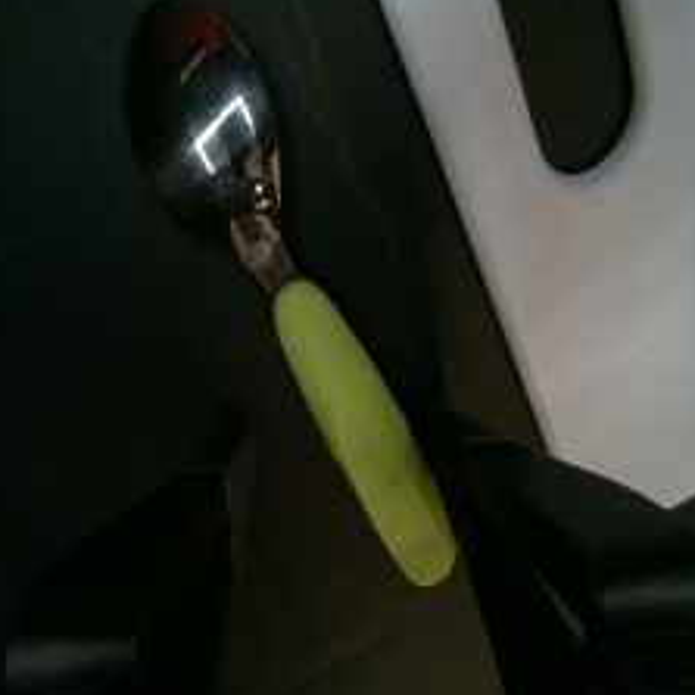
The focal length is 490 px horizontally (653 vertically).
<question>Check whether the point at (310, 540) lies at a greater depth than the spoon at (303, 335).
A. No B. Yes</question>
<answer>B</answer>
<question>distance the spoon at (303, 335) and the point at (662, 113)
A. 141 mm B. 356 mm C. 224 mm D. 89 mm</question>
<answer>D</answer>
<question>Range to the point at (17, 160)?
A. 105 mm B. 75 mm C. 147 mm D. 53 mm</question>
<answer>A</answer>
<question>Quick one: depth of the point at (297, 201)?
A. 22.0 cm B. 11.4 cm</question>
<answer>B</answer>
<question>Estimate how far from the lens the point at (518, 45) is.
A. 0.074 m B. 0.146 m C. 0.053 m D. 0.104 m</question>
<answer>D</answer>
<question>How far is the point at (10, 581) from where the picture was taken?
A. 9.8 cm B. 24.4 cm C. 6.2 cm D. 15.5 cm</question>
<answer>D</answer>
